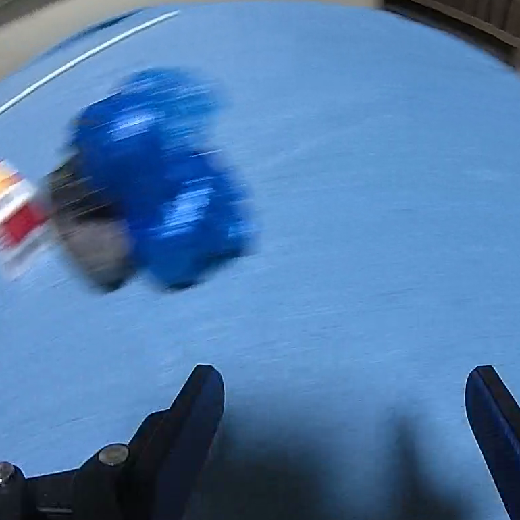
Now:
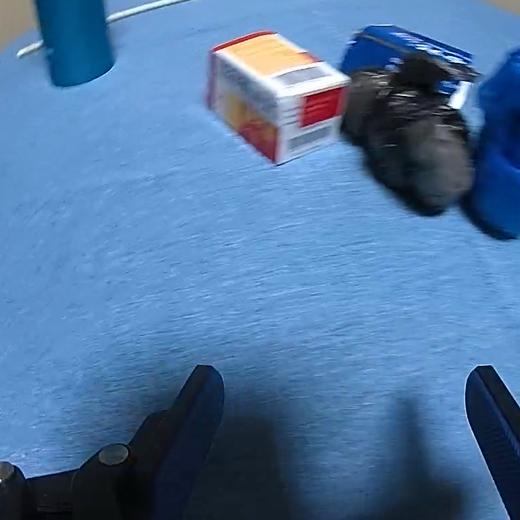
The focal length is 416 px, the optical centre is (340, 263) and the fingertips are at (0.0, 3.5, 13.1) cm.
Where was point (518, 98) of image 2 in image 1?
[101, 161]
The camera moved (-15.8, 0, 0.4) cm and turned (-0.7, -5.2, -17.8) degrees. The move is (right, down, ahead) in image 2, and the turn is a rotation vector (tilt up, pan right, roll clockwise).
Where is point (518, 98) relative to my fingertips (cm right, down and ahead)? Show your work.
In image 1: (101, 161)
Lens distortion: too large to triangulate
Depth by eye ≈ 17.4 cm
Right of the camera ≈ 8.5 cm
Down from the camera ≈ -7.9 cm
Offset = (right, down, depth) - fingertips = (8.5, -7.9, 17.4) - (0.0, 3.5, 13.1) = (8.5, -11.4, 4.3) cm
Between the fingers? no
